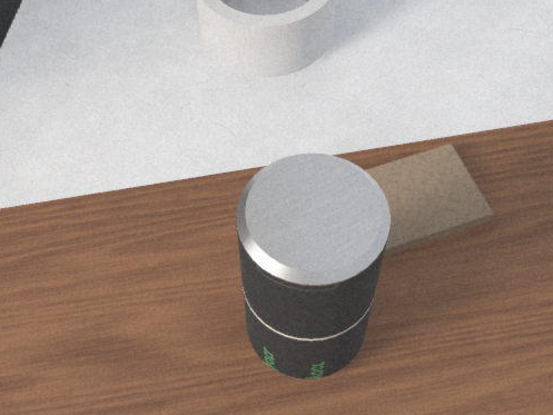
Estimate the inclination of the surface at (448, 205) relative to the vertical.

90 degrees

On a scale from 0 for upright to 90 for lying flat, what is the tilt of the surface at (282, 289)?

0 degrees

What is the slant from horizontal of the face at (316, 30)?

90 degrees

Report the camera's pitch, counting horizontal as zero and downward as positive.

58 degrees

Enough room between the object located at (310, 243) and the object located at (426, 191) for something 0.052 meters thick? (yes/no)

no

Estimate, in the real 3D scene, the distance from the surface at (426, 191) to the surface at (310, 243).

0.167 meters

